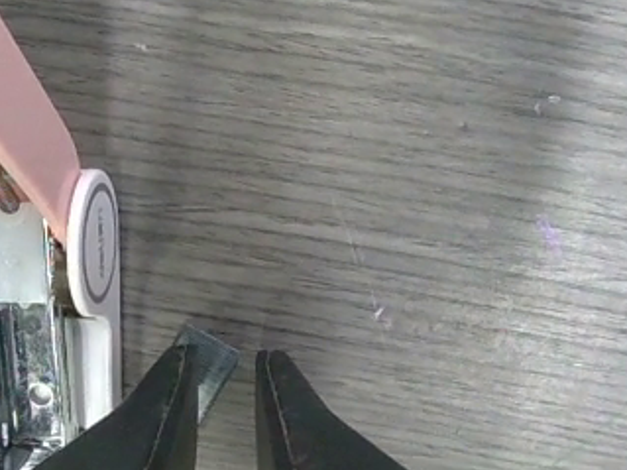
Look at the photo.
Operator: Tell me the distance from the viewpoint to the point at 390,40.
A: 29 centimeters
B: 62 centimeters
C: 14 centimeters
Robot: C
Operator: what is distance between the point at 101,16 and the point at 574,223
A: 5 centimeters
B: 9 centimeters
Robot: B
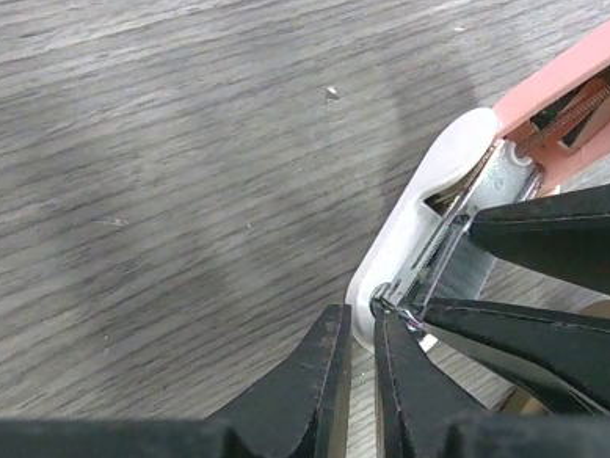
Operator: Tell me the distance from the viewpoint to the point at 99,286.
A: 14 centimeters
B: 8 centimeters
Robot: A
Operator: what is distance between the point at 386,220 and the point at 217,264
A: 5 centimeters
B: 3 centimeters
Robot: A
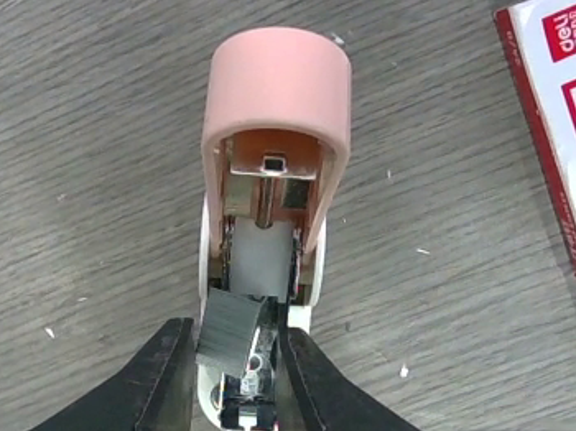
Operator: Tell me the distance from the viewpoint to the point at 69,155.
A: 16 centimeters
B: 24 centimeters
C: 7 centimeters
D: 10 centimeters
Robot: A
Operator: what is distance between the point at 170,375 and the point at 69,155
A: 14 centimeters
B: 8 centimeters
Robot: B
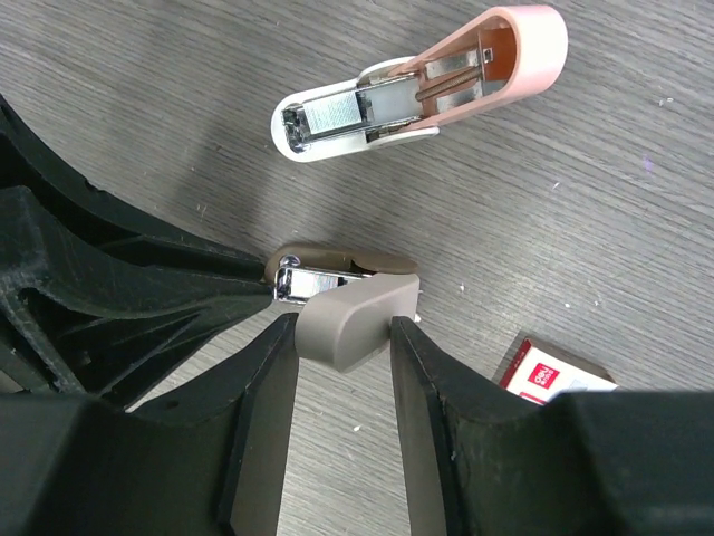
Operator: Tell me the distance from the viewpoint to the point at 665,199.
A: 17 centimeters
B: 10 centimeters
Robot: A
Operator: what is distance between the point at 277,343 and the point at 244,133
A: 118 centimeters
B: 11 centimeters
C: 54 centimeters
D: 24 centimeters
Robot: B
